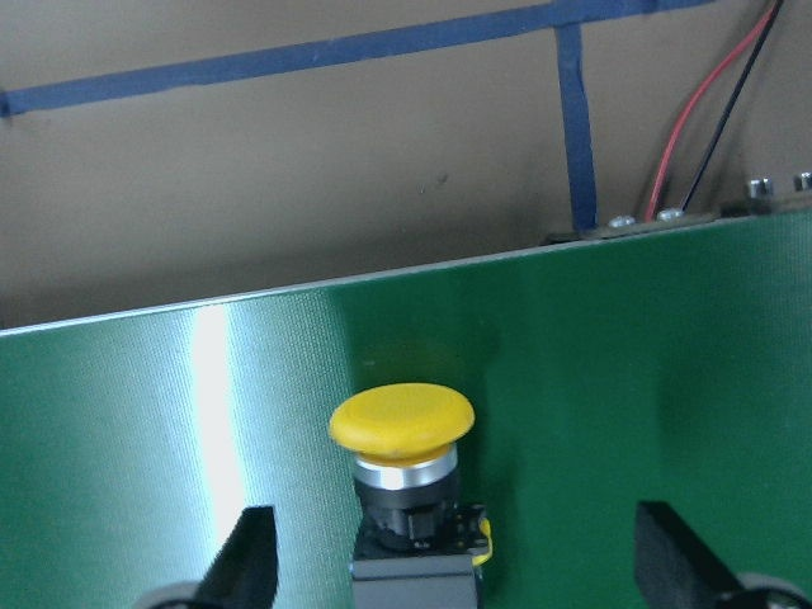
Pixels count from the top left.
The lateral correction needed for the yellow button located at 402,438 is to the left.
